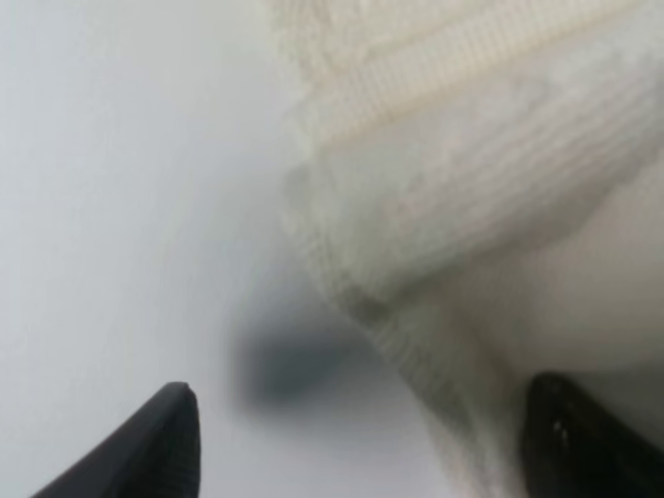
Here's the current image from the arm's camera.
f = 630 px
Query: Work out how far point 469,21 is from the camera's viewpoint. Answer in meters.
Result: 0.093 meters
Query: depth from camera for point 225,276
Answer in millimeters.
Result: 111 millimeters
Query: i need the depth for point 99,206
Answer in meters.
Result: 0.110 meters
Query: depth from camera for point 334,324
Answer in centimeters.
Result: 11.3 centimeters
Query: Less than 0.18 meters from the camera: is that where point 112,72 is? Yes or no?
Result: yes
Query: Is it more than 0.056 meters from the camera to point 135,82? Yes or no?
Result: yes
